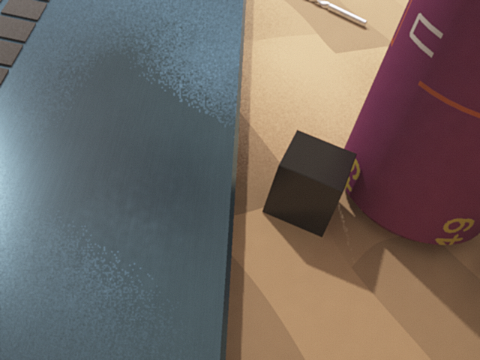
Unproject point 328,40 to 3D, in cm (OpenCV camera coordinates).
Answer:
(5.0, -7.9, 35.0)

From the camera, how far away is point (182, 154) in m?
0.23

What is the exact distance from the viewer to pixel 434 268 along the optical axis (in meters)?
0.23

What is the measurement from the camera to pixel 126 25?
29.0 centimetres

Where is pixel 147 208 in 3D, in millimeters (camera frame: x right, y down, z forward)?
(-31, 10, 207)

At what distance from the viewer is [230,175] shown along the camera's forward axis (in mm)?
229

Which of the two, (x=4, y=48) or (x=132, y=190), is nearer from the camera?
(x=132, y=190)

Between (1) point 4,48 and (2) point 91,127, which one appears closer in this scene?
(2) point 91,127

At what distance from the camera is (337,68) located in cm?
32.9

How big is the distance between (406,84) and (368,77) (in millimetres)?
124

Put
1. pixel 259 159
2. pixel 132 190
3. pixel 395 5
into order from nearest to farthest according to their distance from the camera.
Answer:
1. pixel 132 190
2. pixel 259 159
3. pixel 395 5

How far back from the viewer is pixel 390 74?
216 mm

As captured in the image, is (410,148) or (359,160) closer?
(410,148)

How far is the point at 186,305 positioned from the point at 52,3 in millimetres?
176

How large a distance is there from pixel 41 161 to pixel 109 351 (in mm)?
77

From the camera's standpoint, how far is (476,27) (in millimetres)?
183

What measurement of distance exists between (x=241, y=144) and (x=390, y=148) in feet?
0.22

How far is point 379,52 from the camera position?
0.35 m

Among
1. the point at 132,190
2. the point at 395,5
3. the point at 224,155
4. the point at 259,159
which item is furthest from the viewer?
the point at 395,5

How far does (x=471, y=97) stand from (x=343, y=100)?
116 millimetres

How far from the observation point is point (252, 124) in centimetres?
27.5

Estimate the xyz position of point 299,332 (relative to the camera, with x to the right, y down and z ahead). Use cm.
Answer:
(1.9, 4.9, 19.9)
